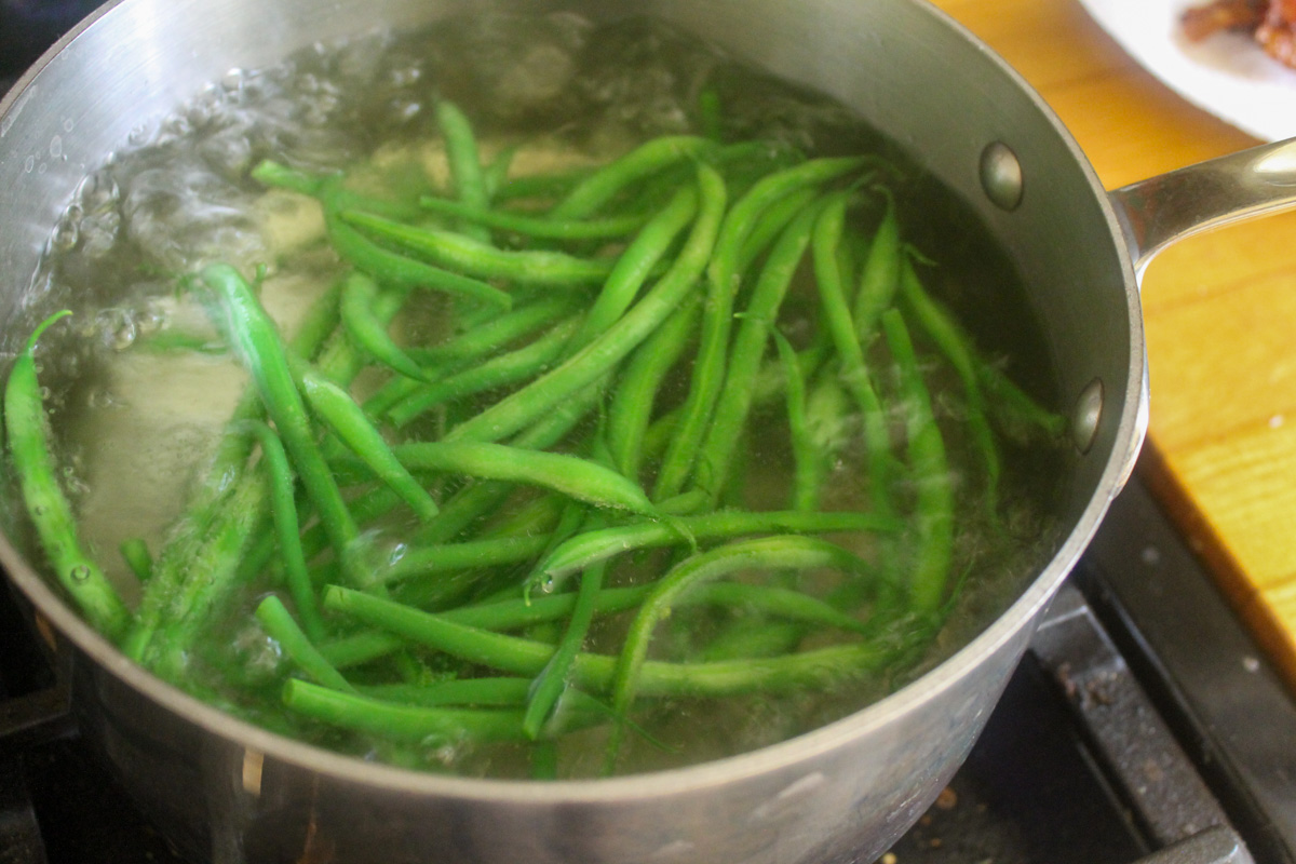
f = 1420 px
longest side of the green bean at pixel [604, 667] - 12 cm
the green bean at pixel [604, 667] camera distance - 29 cm
